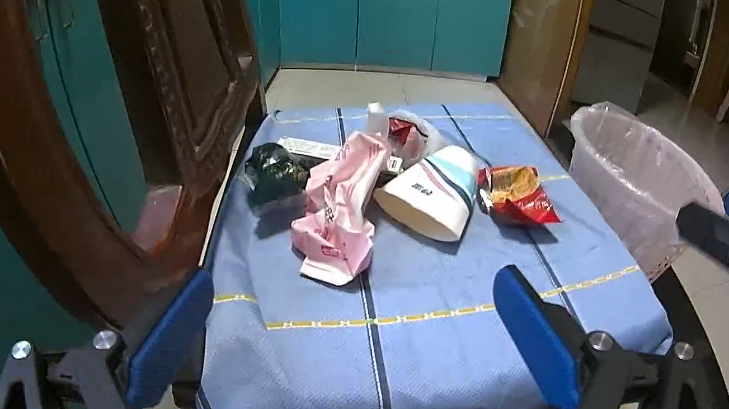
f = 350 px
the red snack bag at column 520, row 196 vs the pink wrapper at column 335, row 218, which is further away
red snack bag
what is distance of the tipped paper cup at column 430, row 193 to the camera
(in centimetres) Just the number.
30
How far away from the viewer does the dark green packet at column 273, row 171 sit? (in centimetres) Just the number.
31
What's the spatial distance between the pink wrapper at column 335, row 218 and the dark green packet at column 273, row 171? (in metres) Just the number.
0.08
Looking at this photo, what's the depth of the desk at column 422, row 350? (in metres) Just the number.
0.21
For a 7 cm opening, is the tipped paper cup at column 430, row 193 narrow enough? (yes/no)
No
